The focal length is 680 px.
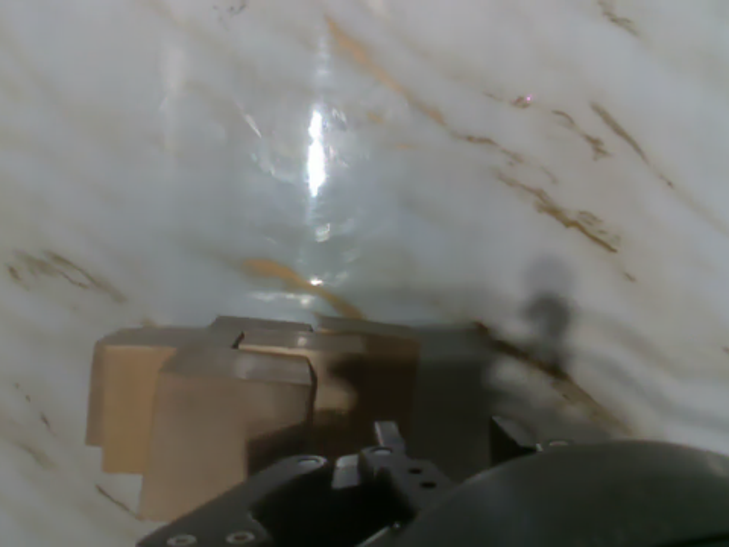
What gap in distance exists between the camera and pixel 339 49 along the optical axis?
42.2cm

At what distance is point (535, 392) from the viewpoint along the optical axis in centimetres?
44.5

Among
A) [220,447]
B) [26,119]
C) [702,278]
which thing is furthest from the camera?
[702,278]

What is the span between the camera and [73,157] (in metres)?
0.416

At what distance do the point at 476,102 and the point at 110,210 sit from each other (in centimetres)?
23.7

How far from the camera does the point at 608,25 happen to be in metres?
0.432

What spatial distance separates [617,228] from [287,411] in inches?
10.67

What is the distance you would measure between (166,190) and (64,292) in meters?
0.090

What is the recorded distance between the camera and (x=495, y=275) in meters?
0.438

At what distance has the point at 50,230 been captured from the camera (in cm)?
41.8

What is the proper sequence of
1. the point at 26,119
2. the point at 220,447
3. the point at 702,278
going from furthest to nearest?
the point at 702,278 > the point at 26,119 > the point at 220,447

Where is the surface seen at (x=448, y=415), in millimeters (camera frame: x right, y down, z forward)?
(54, 91, 443)

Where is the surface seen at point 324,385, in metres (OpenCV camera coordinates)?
(-0.019, 0.053, 0.328)

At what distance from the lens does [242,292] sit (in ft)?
1.407

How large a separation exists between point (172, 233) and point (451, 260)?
176mm

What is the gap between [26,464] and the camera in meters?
0.428

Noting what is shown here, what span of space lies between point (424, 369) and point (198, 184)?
0.184 m

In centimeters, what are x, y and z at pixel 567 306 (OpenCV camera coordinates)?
(12.8, 2.1, 44.3)

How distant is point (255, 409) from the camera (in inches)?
10.31

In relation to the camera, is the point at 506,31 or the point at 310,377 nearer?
the point at 310,377

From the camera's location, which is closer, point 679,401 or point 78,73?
point 78,73

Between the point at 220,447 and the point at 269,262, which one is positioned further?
the point at 269,262

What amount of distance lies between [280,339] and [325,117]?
0.151 meters
